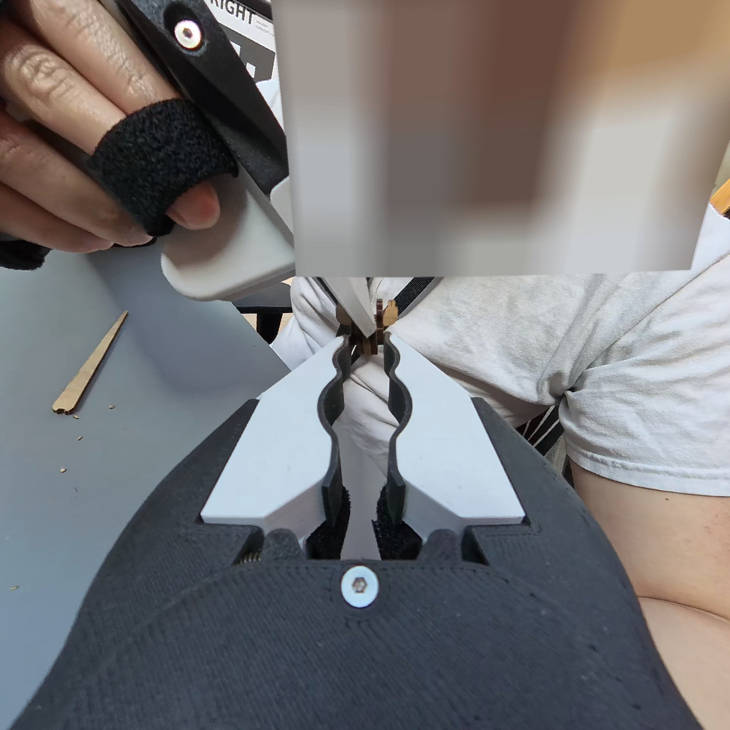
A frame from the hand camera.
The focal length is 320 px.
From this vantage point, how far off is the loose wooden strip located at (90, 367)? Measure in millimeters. About 198 mm.
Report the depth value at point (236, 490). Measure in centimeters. Depth: 7.0 cm.
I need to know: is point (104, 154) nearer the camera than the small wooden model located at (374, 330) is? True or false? true
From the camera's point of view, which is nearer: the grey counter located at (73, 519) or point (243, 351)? That's the grey counter located at (73, 519).
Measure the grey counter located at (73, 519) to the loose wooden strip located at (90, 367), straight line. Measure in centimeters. About 9.6 cm, straight-line.
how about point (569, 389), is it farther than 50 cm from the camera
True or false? false
